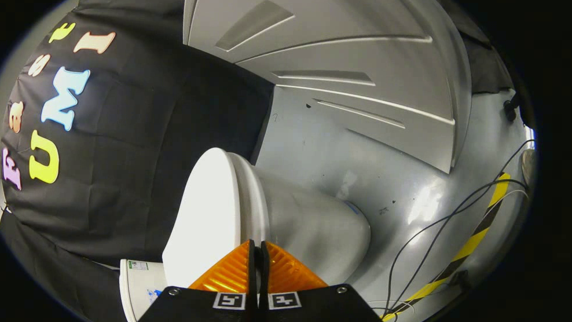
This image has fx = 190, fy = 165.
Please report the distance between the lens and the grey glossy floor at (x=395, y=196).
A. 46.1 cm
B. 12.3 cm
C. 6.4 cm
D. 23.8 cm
A
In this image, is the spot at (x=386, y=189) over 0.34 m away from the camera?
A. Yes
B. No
A
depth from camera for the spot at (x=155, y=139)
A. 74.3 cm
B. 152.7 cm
A
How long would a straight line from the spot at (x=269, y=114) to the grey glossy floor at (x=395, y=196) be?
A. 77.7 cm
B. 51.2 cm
A
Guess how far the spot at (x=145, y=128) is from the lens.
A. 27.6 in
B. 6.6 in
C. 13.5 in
A
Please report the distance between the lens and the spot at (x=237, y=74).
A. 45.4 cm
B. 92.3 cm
B
